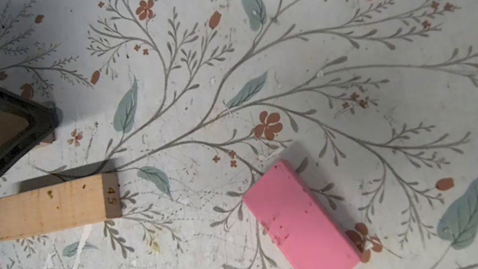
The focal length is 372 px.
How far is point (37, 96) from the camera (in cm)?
24.4
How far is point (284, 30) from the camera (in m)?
0.21
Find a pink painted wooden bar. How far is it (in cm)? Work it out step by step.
Location: (302, 228)
Endpoints: (277, 247), (325, 210)
Apparent span = √((325 − 277)² + (247 − 210)²) = 61 px
Physical span ≈ 2.9 cm
Distance from the camera = focal length × physical span / apparent span = 372 × 2.9 / 61 = 17.7 cm
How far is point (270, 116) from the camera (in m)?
0.21
